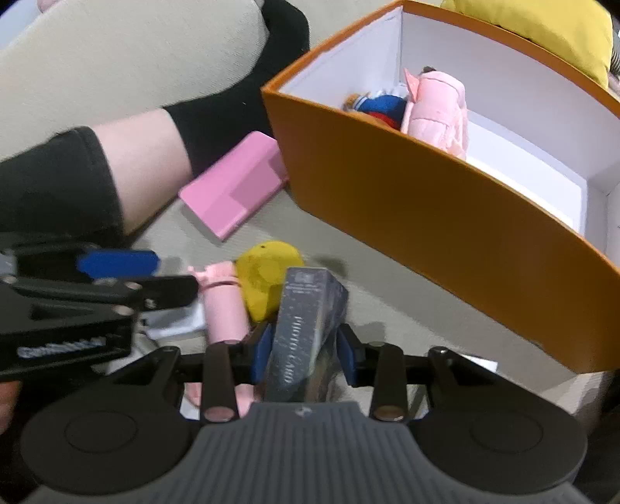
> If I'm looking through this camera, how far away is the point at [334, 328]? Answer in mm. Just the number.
140
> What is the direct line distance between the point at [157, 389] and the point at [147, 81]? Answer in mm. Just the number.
308
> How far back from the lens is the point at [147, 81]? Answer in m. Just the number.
0.227
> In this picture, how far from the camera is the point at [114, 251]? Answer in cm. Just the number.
14.8
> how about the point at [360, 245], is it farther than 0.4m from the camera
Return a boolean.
false
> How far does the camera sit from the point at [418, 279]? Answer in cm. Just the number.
20.3
